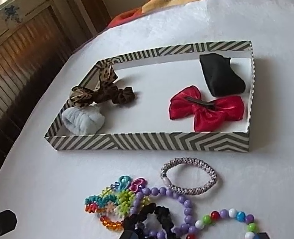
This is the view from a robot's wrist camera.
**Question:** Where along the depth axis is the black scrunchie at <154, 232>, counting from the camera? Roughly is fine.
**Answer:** Around 22 cm

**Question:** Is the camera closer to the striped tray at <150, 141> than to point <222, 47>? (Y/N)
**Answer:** Y

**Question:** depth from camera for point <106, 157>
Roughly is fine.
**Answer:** Around 33 cm

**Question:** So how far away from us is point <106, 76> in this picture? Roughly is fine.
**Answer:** Around 45 cm

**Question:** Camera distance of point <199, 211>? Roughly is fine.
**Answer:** Around 22 cm

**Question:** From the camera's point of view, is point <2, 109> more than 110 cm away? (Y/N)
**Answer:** N

